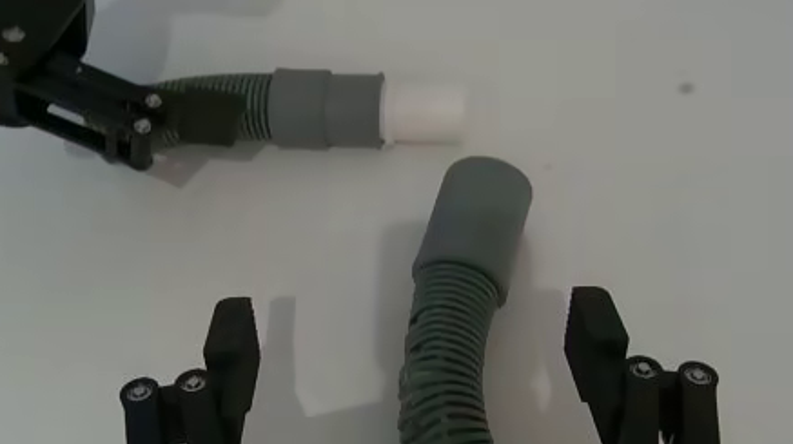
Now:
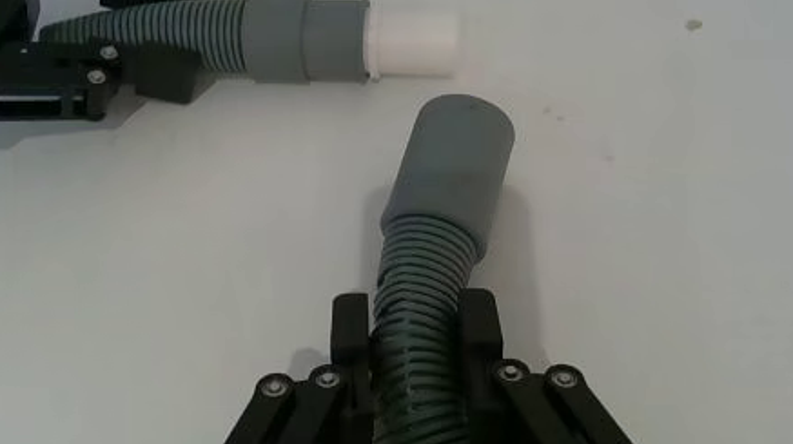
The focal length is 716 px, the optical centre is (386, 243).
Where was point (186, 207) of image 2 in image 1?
[215, 261]
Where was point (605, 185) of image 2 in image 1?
[600, 246]
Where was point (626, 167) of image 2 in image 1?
[620, 229]
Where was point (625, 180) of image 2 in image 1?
[618, 241]
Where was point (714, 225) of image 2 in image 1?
[699, 284]
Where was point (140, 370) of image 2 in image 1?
hidden
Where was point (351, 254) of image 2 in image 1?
[366, 307]
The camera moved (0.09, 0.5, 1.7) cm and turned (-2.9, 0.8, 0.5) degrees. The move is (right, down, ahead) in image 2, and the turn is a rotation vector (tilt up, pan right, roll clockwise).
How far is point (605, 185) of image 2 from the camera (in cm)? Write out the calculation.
In image 1: (600, 246)
Lens distortion: small
Without the rotation = (600, 246) rotated by (2.9, -0.8, -0.5) degrees = (589, 208)
Shift in y = 208 - 185 = 23 px
Pixels from centre = 208 - 243 = -35 px
Depth = (focal length · move down - pixels from centre · move ahead) / shift = (716 · 0.5 - (-35) · 1.7) / 23 = (358 - (-59.5)) / 23 = 417.5 / 23 = 18.2 cm
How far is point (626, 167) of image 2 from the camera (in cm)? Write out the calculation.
In image 1: (620, 229)
Lens distortion: small
Without the rotation = (620, 229) rotated by (2.9, -0.8, -0.5) degrees = (609, 191)
Shift in y = 191 - 167 = 24 px
Pixels from centre = 191 - 243 = -52 px
Depth = (focal length · move down - pixels from centre · move ahead) / shift = (716 · 0.5 - (-52) · 1.7) / 24 = (358 - (-88.4)) / 24 = 446.4 / 24 = 18.6 cm
